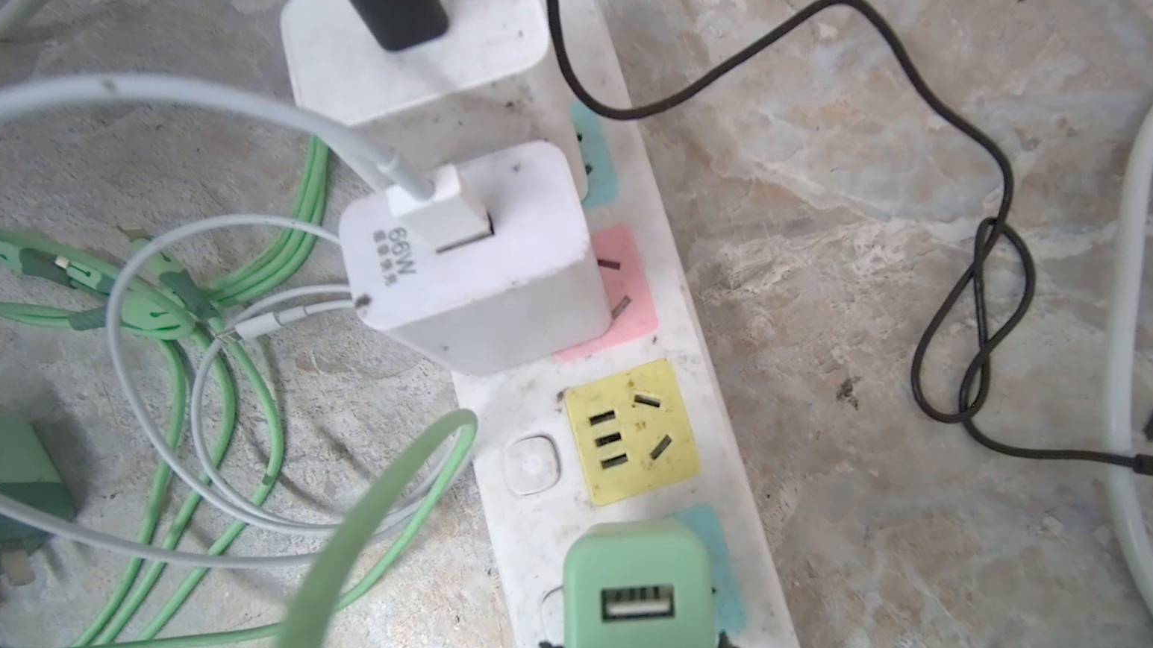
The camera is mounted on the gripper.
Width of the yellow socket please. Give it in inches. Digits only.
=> 1.3
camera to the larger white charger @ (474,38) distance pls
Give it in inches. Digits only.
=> 4.1
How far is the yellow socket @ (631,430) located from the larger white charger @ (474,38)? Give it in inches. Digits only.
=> 3.8
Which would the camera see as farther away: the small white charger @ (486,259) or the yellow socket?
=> yellow socket
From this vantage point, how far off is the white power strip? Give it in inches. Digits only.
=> 6.1
